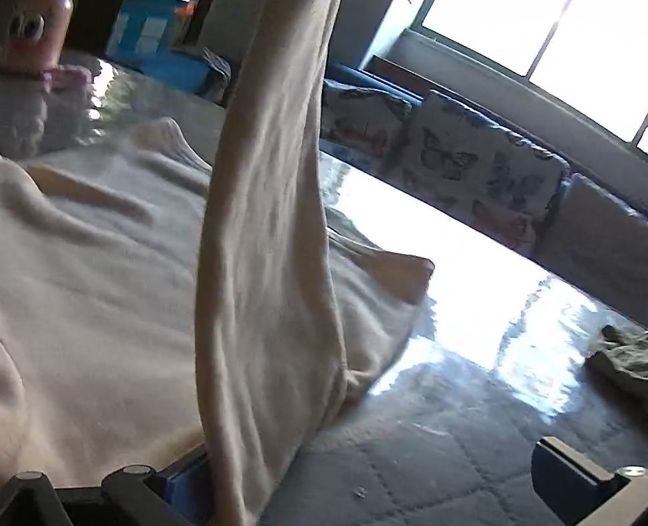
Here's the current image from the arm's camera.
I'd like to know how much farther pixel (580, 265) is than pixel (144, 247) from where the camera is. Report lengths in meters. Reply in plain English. The range offset of pixel (580, 265) beyond pixel (144, 247) is 1.39 m.
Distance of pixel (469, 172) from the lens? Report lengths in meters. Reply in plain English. The depth of pixel (469, 172) is 1.73 m.
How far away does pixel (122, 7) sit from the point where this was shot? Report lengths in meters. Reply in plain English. Pixel (122, 7) sits 2.78 m from the camera.
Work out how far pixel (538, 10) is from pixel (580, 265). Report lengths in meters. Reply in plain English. The Euclidean distance from pixel (538, 10) to pixel (580, 265) measures 1.59 m.
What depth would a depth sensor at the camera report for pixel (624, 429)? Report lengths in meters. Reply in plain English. Pixel (624, 429) appears at a camera distance of 0.31 m.
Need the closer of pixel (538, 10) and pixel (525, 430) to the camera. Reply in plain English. Checking pixel (538, 10) against pixel (525, 430), the one with less depth is pixel (525, 430).
